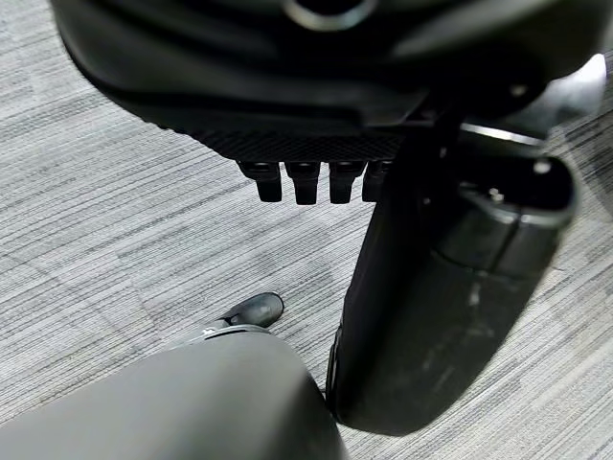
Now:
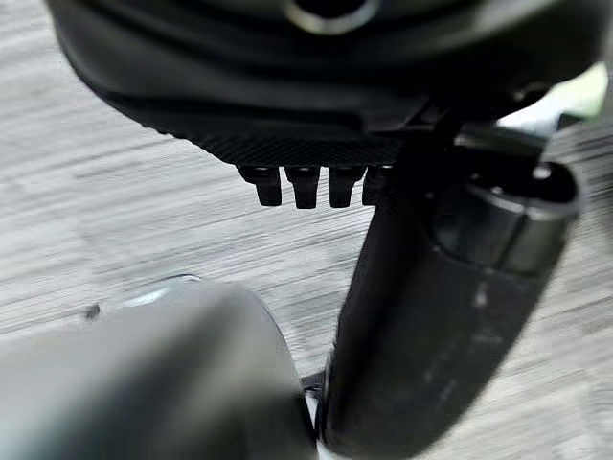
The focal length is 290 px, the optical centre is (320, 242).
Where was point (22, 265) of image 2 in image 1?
[95, 366]
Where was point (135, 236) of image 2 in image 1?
[215, 304]
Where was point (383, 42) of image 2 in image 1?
on the gripper
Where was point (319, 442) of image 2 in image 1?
on the gripper
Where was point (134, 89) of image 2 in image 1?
on the gripper
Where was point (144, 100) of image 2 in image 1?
on the gripper
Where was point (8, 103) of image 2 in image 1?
[19, 187]
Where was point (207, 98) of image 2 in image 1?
on the gripper
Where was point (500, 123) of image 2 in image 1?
moved
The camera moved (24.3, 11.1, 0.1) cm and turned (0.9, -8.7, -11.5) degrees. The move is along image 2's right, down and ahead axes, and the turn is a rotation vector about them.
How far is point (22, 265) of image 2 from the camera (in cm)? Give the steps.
Match in image 1: (95, 366)
Lens distortion: small
With the camera's turn undone = (95, 366) rotated by (-0.9, 8.7, 11.5) degrees = (140, 320)
Disparity in x = 140 - 22 = 118 px
Pixels from centre = 140 - 320 = -180 px
Depth = (focal length * move right - pixels from centre * move ahead) / disparity = (290 * 24.3 - (-180) * 0.1) / 118 = (7047 - (-18)) / 118 = 7065 / 118 = 59.9 cm
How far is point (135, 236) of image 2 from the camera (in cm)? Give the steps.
Match in image 1: (215, 304)
Lens distortion: small
With the camera's turn undone = (215, 304) rotated by (-0.9, 8.7, 11.5) degrees = (252, 289)
Disparity in x = 252 - 135 = 117 px
Pixels from centre = 252 - 320 = -68 px
Depth = (focal length * move right - pixels from centre * move ahead) / disparity = (290 * 24.3 - (-68) * 0.1) / 117 = (7047 - (-6.8)) / 117 = 7053.8 / 117 = 60.3 cm
